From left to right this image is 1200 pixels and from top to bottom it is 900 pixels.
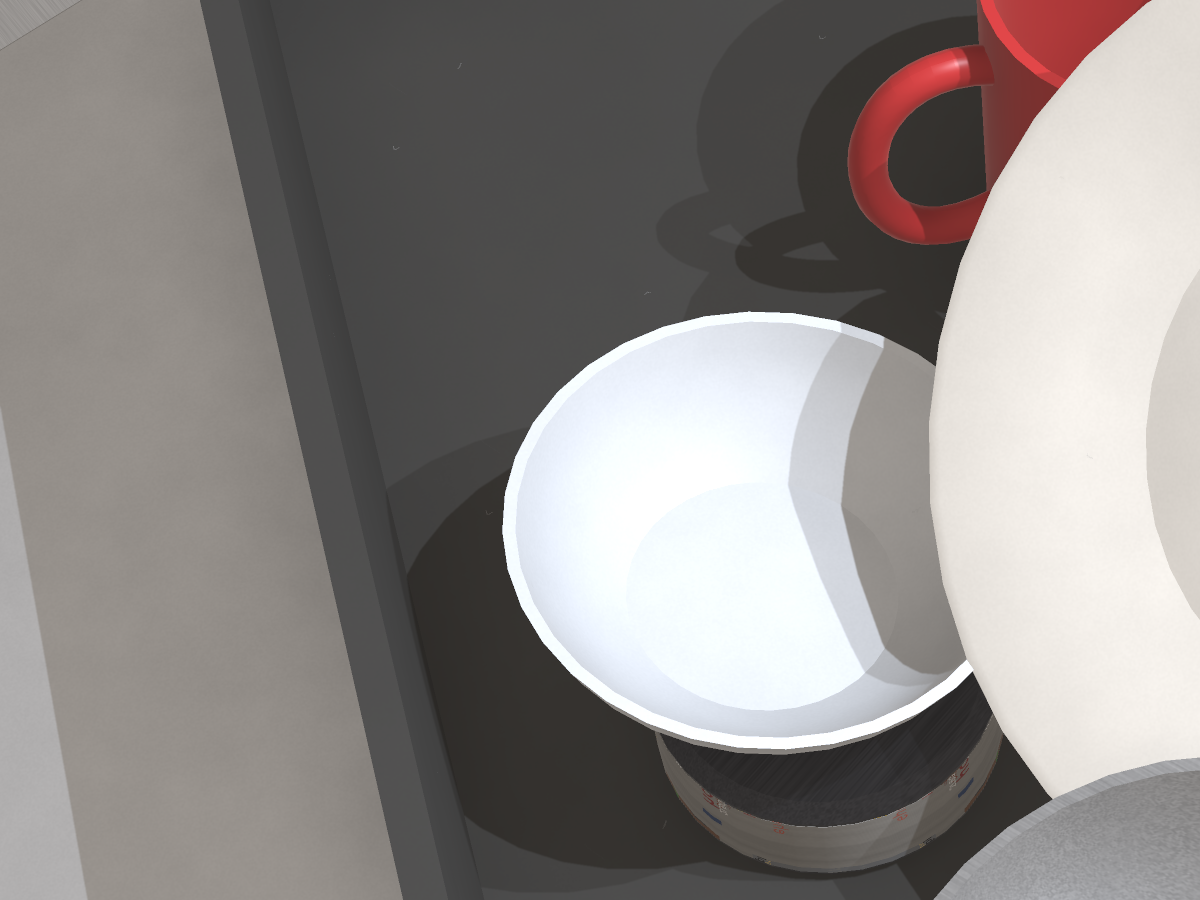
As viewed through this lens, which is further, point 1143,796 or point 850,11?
point 850,11

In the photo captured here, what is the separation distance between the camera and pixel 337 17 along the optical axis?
107.4cm

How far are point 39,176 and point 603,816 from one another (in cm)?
25.9

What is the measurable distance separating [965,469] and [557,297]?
0.176 metres

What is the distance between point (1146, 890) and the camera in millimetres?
812

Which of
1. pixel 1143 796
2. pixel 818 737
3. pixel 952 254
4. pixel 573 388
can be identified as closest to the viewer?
pixel 1143 796

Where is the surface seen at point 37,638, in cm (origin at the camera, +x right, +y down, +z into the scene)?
(-14.4, 4.8, 98.4)

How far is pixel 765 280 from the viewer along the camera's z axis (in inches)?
39.82

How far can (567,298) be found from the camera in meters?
1.016

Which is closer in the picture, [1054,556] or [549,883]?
[1054,556]

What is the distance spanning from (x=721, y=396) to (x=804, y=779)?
0.098m

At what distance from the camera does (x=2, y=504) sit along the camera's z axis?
1.007m

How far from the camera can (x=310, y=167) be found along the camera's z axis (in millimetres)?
1048

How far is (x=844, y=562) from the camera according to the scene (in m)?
0.919

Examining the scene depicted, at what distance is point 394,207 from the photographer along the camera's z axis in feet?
3.405

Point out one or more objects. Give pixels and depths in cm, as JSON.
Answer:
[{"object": "bowl", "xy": [740, 533], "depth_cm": 92.4}]

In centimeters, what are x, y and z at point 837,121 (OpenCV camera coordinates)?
(6.4, -8.9, 103.5)

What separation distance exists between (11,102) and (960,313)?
1.062 ft
